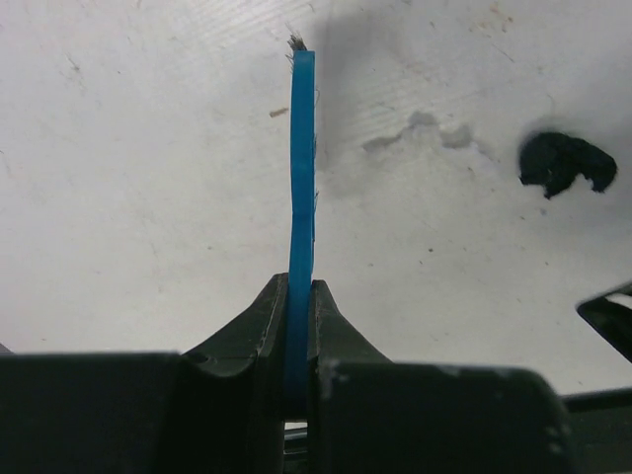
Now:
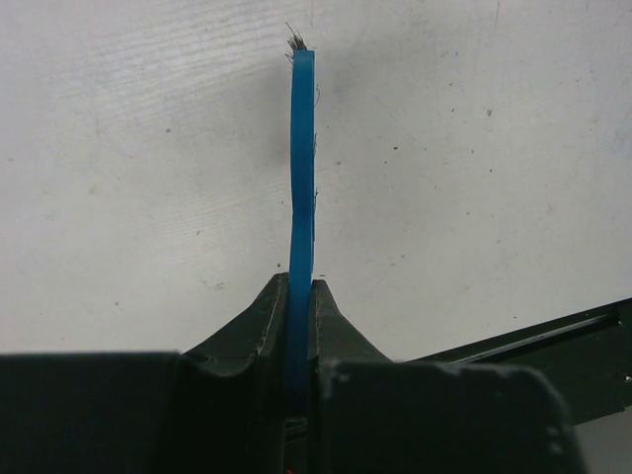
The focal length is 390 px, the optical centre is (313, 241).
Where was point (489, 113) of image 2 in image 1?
[542, 212]
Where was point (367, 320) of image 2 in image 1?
hidden
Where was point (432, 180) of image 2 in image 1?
[473, 274]
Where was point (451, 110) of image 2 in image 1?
[494, 213]
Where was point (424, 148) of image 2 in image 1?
[462, 248]
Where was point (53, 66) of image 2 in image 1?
[111, 210]
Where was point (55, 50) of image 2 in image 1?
[109, 199]
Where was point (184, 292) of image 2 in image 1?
hidden
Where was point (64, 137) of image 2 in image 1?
[131, 257]
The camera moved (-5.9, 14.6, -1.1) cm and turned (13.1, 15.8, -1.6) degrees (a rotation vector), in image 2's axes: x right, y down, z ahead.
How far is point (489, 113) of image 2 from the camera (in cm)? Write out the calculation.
Match in image 1: (542, 212)
Lens distortion: small
Without the rotation = (542, 212) rotated by (-13.1, -15.8, 1.6) degrees = (415, 305)
Shift in y = 305 − 113 = 192 px
Pixels from centre = 305 − 241 = 64 px
Depth = (focal length × move down − pixels from centre × move ahead) ÷ shift = (390 × 14.6 − 64 × (-1.1)) ÷ 192 = (5694 − (-70.4)) ÷ 192 = 5764.4 ÷ 192 = 30.0 cm
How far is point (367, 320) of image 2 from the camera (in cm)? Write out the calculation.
Match in image 1: hidden, so can't triangulate
Estimated depth ≈ 36.2 cm
